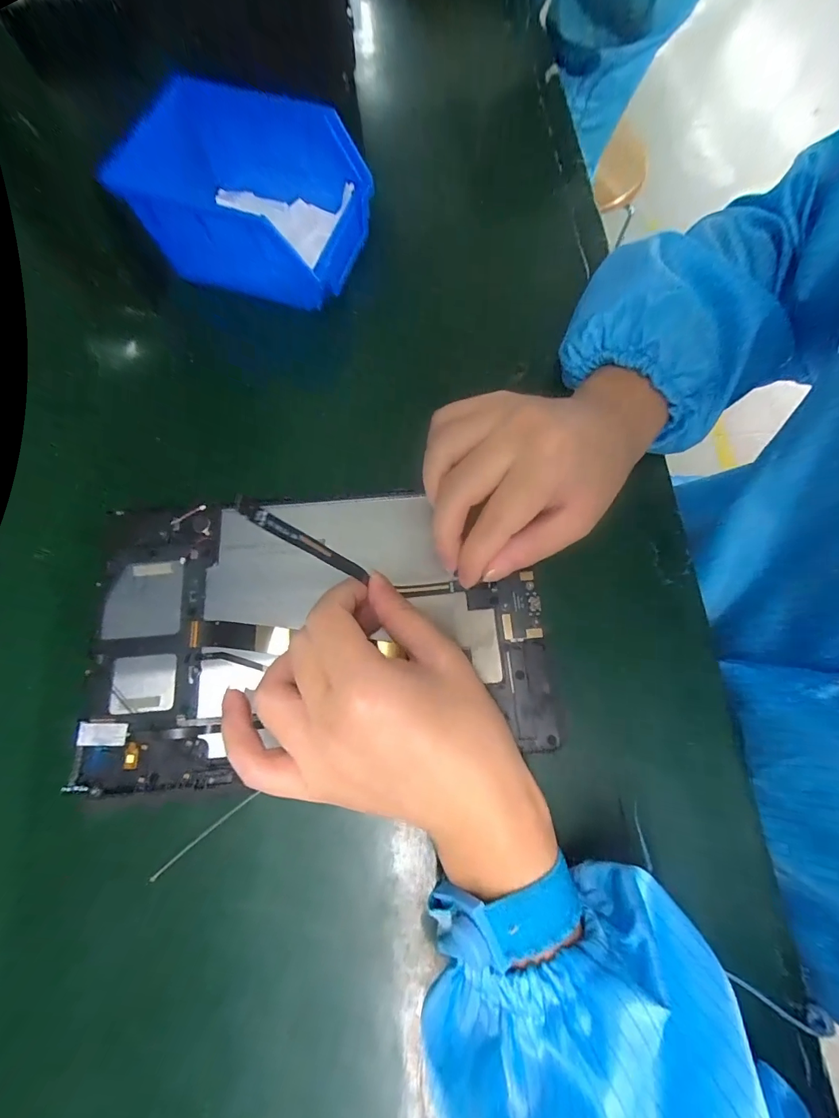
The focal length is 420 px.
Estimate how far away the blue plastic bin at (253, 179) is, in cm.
29.9
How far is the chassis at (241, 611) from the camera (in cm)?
22.9
